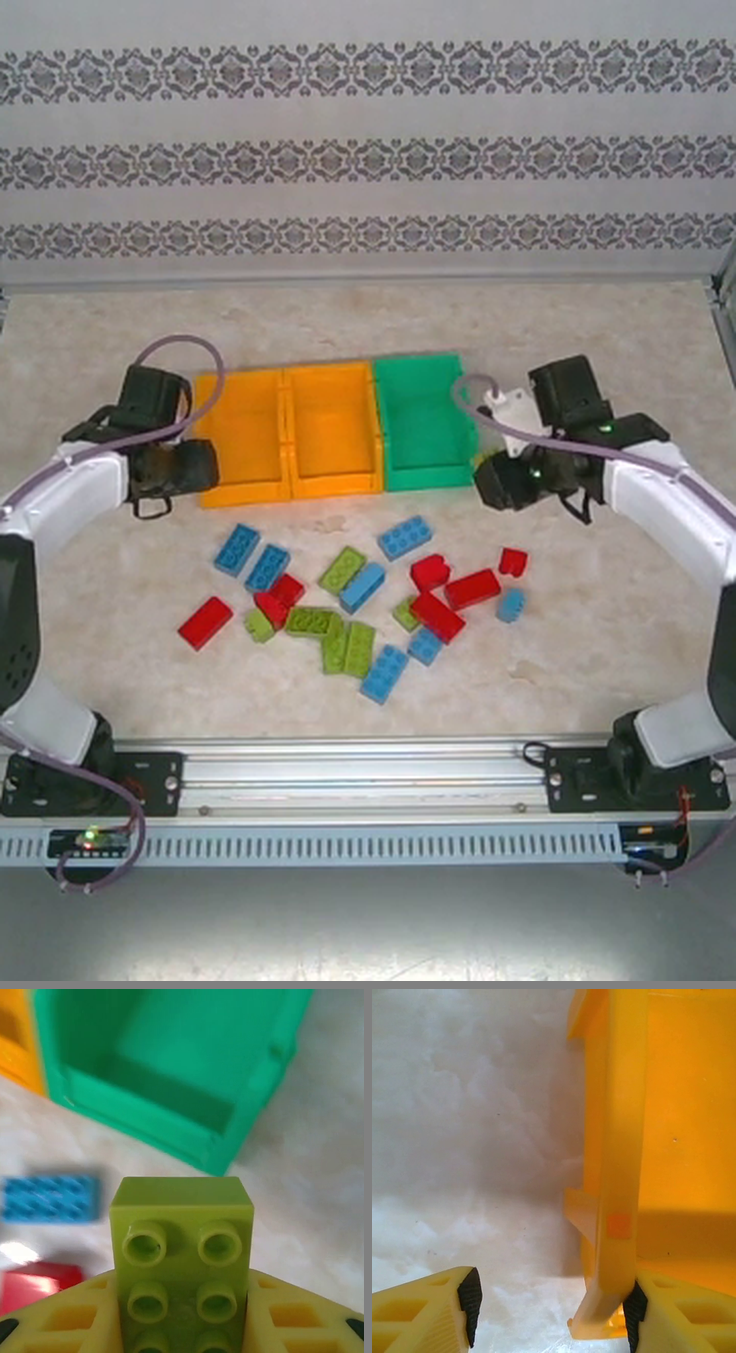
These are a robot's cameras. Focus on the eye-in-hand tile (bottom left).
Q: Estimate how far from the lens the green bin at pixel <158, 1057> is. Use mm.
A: Estimated at 207 millimeters.
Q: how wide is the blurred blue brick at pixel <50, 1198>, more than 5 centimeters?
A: No
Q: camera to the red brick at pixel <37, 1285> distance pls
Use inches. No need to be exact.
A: The depth is 7 inches.
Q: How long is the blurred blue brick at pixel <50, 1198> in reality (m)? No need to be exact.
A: Estimated 0.06 meters.
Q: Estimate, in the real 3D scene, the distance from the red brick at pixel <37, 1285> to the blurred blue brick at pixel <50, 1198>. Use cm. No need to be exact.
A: Just about 5 centimeters.
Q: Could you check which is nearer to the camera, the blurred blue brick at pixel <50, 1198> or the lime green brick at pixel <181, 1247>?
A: The closer one is the lime green brick.
